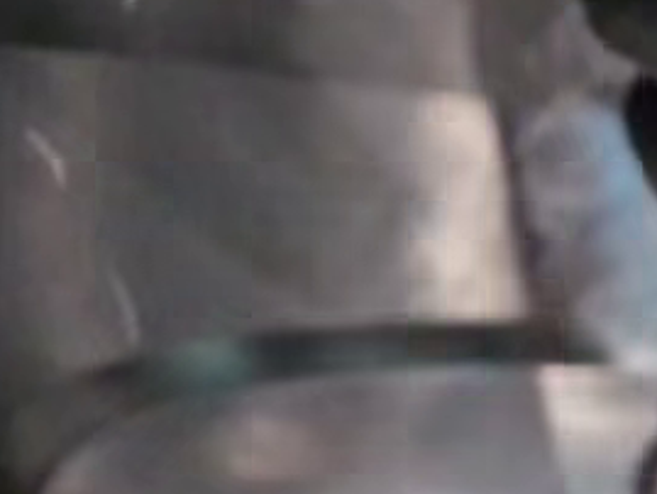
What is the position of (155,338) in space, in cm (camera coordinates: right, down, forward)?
(-2.1, 1.2, 9.4)

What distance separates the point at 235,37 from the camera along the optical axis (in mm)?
86

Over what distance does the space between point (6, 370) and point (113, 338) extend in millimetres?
12

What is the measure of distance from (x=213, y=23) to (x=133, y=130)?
0.015m

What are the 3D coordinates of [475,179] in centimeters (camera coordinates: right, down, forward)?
(1.9, -0.9, 9.5)

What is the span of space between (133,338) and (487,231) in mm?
52

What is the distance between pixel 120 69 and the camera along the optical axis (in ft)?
0.283

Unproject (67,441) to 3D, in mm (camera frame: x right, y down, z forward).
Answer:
(-32, 24, 96)

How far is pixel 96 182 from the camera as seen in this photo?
89 millimetres

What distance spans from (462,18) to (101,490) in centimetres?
7.4

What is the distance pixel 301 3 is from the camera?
8.5cm

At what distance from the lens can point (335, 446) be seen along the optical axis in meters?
0.100

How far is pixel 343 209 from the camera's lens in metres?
0.093

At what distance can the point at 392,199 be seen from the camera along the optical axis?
0.094 metres

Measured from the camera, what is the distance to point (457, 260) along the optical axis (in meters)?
0.097

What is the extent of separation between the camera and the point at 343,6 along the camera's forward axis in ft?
0.281
